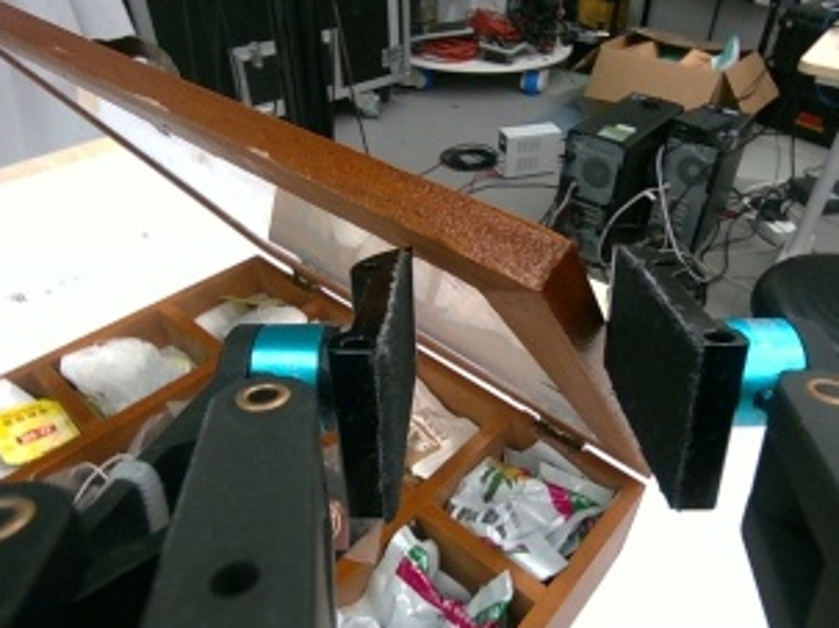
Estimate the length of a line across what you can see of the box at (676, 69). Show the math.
True size ≈ 68.7 cm
Edge pixels: (596, 62), (770, 78)
Size in the image = √((770 - 596)² + (78 - 62)²) = 175 px
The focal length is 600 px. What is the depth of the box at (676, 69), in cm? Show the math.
Distance = focal length · true size / size in the image = 600 · 68.7 / 175 = 235.5 cm
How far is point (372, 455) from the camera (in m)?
0.085
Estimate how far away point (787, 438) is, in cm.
7.1
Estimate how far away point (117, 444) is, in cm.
25.7
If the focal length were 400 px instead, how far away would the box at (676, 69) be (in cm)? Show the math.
Distance = focal length · true size / size in the image = 400 · 68.7 / 175 = 157.0 cm
